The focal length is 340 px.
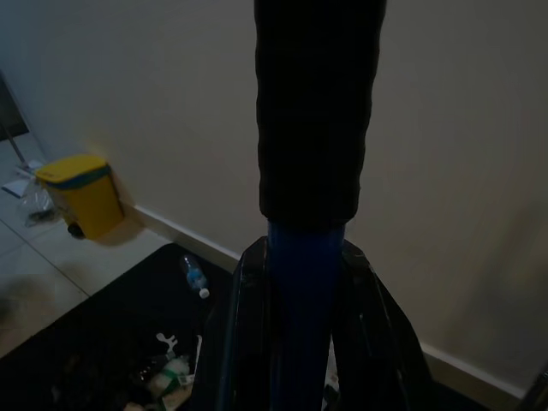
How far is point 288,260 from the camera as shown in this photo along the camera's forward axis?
0.239 ft

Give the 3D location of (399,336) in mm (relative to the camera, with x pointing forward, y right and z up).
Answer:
(67, 24, -25)

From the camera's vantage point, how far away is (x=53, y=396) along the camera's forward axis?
78.3 centimetres

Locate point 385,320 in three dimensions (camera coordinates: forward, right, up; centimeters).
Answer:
(7.0, 2.2, -2.3)

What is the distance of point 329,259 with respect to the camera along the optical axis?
73 mm

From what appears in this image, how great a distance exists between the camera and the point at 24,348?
2.853ft

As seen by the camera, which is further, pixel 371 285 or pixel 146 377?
pixel 146 377

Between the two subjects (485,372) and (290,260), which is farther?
(485,372)

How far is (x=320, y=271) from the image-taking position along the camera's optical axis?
7.3cm

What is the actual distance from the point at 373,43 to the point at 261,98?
22 mm

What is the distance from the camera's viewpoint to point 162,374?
75.9 cm

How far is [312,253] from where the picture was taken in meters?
0.071

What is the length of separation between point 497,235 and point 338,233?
0.563m

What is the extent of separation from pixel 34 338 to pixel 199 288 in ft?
1.459

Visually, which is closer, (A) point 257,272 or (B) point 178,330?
(A) point 257,272

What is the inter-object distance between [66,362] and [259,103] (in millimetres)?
1009

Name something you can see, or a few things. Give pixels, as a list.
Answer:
- yellow bin (85, 193)

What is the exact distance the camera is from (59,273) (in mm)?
1084
